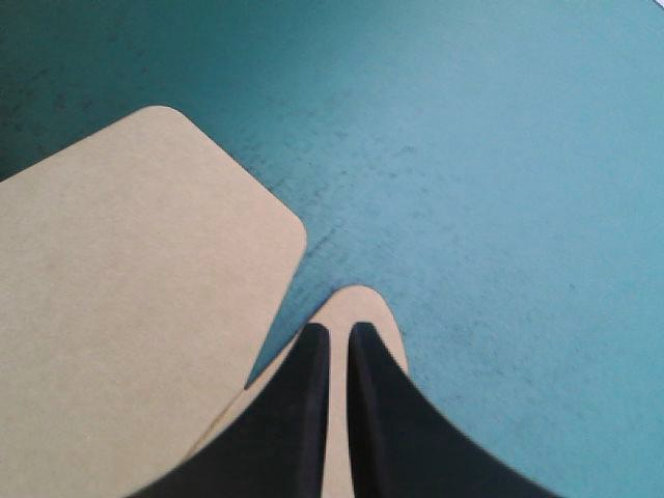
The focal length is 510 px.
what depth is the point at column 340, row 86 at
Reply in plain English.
Roughly 337 millimeters from the viewpoint.

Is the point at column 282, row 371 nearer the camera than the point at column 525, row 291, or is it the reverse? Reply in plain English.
The point at column 282, row 371, it seems.

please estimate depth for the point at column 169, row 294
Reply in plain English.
Roughly 303 millimeters from the viewpoint.

